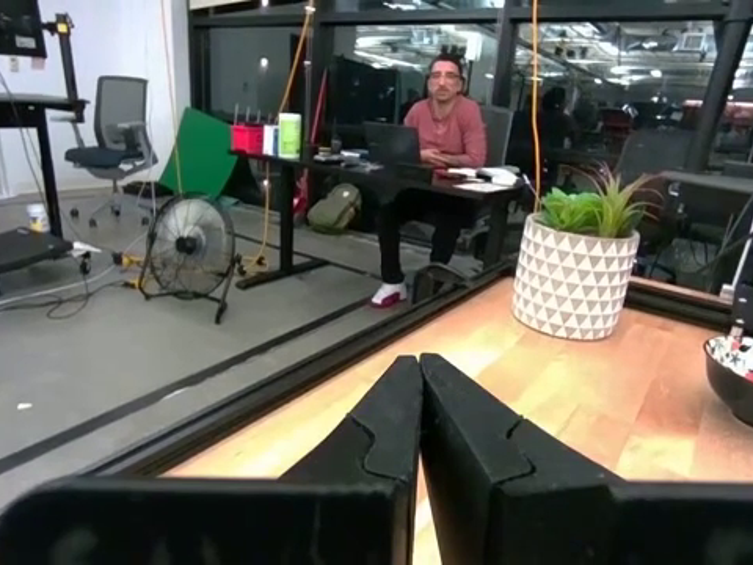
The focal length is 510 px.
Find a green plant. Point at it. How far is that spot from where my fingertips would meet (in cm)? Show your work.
Where the fingertips would meet: pixel (420, 377), depth ≈ 11.0 cm
Green plant: pixel (604, 212), depth ≈ 58.0 cm
Ahead = object depth - fingertip depth = 58.0 - 11.0 = 47.0 cm
Right of the fingertips ≈ 25.6 cm
Down from the fingertips ≈ -10.6 cm
Straight-line distance = √(ahead² + right² + down²) = √(47.0² + 25.6² + (-10.6)²) = 54.6 cm
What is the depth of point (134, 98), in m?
3.437
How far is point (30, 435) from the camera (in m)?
1.575
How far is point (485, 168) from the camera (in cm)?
234.4
